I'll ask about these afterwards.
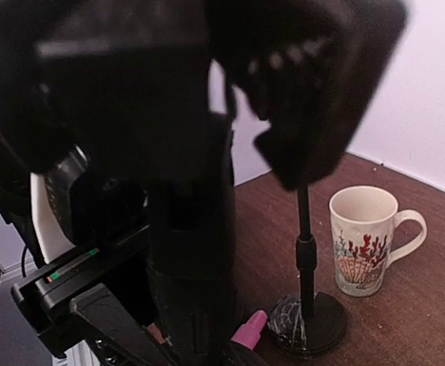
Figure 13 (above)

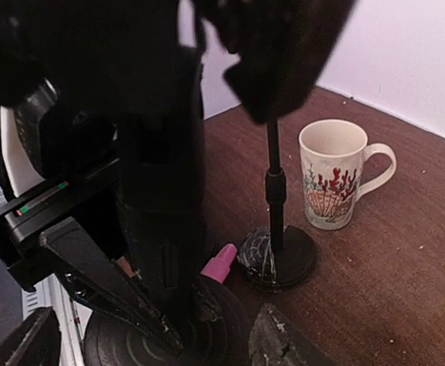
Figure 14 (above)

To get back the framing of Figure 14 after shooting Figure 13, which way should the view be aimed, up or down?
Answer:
Down
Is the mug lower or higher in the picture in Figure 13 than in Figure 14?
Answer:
Lower
